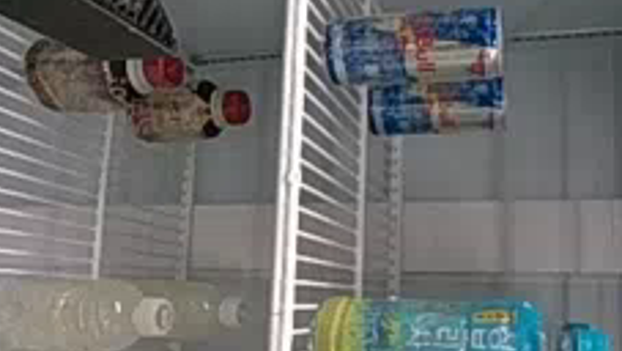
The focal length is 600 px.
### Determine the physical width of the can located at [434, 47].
Roughly 4.7 cm

